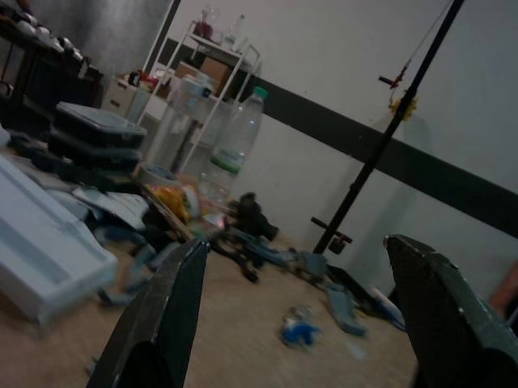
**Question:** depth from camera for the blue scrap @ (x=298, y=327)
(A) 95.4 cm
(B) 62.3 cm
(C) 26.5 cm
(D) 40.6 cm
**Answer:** D

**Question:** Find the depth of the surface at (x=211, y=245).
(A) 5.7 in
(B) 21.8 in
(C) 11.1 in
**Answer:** B

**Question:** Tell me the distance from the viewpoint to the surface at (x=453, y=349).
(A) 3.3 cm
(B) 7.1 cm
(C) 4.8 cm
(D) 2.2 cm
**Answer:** B

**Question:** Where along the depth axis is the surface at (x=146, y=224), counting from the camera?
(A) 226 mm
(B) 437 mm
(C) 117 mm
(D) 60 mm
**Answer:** B

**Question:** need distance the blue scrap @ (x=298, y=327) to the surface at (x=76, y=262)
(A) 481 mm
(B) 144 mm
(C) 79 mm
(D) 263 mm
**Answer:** D

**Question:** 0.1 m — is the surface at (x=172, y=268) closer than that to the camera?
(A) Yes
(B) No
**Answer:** A

